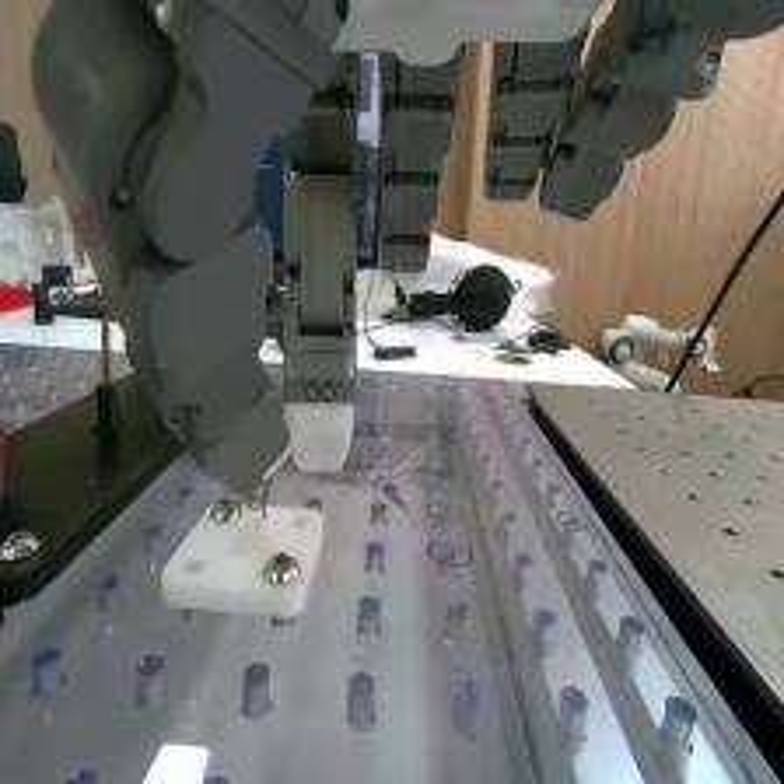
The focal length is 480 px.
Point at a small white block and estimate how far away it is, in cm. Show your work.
Position in the image: (218, 568)
Edge pixels: (169, 563), (316, 563)
Span in pixels = 316 − 169 = 147 px
Physical span ≈ 4.1 cm
Depth = focal length × physical span / span in pixels = 480 × 4.1 / 147 = 13.4 cm
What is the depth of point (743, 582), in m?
0.16
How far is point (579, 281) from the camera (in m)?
2.45
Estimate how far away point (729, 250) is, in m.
2.54
